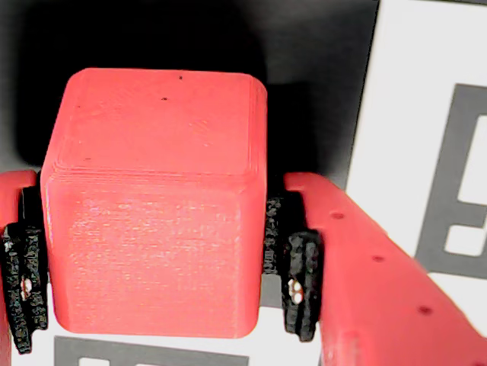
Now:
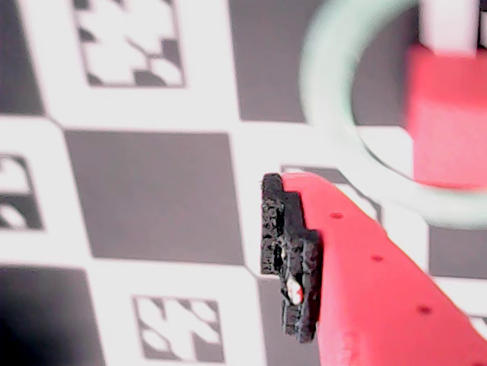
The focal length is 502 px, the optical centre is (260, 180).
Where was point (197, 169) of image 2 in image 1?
out of view
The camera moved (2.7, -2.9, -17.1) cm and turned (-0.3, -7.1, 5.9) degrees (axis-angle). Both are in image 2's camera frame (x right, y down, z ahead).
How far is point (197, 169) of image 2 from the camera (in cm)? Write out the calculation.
Same point in image 1: out of view, so can't triangulate
Estimated depth: about 20.1 cm
